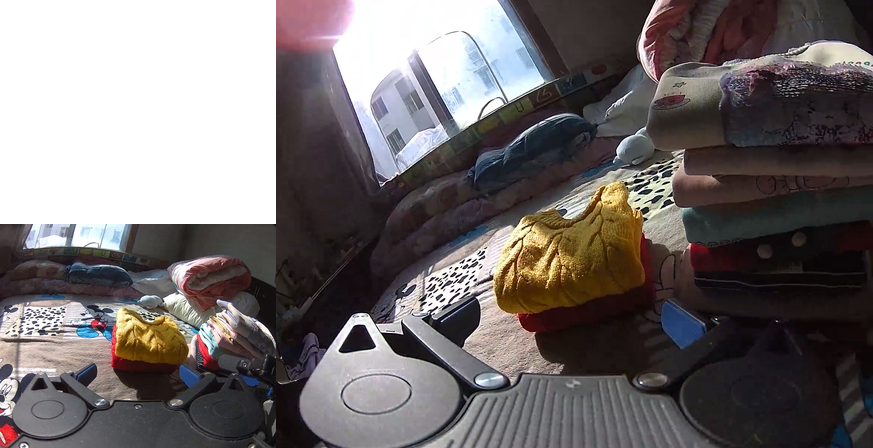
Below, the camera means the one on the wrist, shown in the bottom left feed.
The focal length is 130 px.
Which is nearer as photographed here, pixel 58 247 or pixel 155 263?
pixel 58 247

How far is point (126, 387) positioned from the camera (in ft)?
0.969

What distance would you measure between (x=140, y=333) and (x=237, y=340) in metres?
0.247

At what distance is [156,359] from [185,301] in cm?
64.5

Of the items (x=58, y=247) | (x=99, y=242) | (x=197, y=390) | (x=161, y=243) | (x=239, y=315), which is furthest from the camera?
(x=161, y=243)

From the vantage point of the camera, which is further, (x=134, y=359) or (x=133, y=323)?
(x=133, y=323)

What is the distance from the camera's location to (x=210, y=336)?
1.128 ft

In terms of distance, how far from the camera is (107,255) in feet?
3.926

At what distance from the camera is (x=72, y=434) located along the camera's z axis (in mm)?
34

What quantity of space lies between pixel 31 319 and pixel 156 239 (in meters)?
1.595

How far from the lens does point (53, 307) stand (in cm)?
59.2

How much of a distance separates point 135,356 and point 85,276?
2.901ft

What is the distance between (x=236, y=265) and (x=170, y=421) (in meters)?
0.965

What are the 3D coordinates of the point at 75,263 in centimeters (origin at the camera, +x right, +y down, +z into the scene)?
(-56.0, -63.6, 91.5)

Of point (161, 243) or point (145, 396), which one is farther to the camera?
point (161, 243)

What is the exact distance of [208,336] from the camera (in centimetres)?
35.5

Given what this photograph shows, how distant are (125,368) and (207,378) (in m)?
0.263

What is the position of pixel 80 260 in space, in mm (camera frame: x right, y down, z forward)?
(-604, -767, 1071)

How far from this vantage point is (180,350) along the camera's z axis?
312 millimetres

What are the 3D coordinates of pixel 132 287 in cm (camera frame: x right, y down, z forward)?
(-5.6, -42.1, 107.9)

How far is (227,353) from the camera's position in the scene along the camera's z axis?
0.928 feet

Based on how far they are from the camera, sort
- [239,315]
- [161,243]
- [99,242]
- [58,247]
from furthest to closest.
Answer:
[161,243] → [99,242] → [58,247] → [239,315]

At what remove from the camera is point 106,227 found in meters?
1.066
